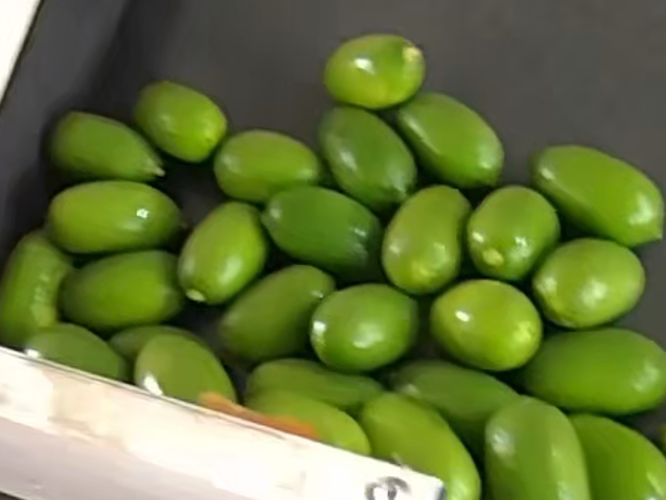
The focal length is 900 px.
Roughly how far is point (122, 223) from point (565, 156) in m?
0.237

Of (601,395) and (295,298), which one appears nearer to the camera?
(601,395)

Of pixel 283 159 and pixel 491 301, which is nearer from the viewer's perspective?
pixel 491 301

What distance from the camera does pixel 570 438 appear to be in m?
0.375

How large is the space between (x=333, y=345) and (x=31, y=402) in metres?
0.151

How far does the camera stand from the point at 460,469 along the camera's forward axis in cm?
37.0

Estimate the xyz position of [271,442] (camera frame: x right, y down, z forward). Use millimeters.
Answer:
(-21, 64, 300)

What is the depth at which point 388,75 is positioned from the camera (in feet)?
1.551

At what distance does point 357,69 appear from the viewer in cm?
48.2

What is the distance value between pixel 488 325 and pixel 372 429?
74 mm

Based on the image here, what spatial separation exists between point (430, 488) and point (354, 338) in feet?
0.473

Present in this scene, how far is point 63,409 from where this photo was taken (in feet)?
1.033

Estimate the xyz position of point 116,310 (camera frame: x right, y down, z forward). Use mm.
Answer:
(-112, 31, 466)

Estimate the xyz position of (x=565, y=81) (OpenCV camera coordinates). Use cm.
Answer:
(13.2, -9.6, 50.8)

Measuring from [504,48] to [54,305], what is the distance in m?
0.293

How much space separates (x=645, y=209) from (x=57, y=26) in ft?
1.101

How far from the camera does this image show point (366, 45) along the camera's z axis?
48.3 centimetres

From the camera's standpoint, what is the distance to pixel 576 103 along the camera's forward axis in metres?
0.505

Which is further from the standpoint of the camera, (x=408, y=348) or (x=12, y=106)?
(x=12, y=106)

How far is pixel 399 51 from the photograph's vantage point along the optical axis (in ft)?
1.532

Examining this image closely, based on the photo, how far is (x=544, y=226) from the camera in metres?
0.441
